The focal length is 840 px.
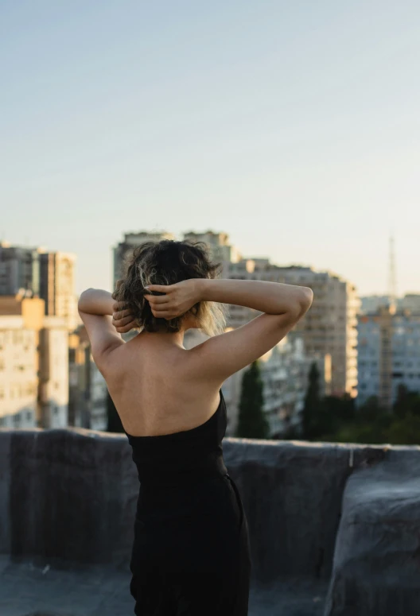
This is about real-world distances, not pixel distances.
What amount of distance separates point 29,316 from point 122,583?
4147 cm

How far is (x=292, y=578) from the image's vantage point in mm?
3436

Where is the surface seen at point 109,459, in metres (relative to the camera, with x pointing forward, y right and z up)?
(3.65, -0.44, -0.66)

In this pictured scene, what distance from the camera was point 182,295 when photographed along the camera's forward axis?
1892 mm

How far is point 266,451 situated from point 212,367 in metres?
1.71

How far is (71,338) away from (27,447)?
48.0 m

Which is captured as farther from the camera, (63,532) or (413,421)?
(413,421)

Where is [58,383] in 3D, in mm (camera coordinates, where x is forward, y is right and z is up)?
(45500, -8163, -4071)

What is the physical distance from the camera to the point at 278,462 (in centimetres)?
349

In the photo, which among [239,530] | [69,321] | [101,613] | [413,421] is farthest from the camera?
[69,321]

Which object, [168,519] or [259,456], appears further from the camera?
[259,456]

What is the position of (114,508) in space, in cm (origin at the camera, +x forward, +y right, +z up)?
(362, -41, -86)

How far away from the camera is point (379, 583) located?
8.92 feet

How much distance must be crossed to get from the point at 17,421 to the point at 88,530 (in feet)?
130

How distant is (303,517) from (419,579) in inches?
30.1

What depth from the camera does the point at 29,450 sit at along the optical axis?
3.78 meters

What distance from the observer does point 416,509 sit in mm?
2861

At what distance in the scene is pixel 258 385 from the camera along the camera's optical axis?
4347 centimetres

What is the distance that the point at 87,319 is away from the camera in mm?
2369

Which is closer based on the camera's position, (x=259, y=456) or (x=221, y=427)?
(x=221, y=427)

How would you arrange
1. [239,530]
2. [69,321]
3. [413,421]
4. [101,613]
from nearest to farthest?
1. [239,530]
2. [101,613]
3. [413,421]
4. [69,321]

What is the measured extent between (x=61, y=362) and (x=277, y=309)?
4517 cm

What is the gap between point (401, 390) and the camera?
74812 millimetres
